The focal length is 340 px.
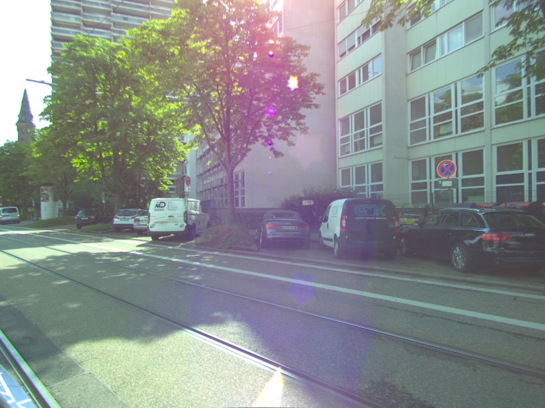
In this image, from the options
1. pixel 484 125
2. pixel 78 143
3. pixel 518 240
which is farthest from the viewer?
pixel 78 143

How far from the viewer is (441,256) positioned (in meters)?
8.53

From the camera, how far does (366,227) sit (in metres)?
9.13

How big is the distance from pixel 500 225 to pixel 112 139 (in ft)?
80.8

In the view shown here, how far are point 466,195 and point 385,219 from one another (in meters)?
12.3

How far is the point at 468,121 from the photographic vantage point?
18874 mm

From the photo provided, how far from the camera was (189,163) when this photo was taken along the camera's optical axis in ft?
138

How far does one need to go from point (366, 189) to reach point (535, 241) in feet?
54.2

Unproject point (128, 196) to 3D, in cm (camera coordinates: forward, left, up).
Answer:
(3187, 1358, 72)

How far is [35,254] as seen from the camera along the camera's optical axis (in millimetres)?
11739

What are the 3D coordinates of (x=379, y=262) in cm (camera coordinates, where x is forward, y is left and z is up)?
(896, -279, -151)

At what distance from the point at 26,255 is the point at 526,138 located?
2038 cm

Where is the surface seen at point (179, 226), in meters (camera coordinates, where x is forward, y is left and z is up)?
(15.00, 4.15, -0.96)

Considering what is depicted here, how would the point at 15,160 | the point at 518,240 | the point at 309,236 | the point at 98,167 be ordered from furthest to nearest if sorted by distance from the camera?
the point at 15,160
the point at 98,167
the point at 309,236
the point at 518,240

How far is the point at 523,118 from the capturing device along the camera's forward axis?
15386 mm

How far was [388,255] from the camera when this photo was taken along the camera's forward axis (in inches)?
381

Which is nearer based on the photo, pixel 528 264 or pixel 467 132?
pixel 528 264

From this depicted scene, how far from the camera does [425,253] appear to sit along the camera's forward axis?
369 inches

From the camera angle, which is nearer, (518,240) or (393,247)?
(518,240)

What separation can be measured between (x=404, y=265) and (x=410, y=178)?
14.6 meters

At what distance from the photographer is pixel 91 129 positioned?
2296 cm

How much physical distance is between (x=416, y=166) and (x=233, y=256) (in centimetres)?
1566

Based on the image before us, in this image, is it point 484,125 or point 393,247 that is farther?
point 484,125
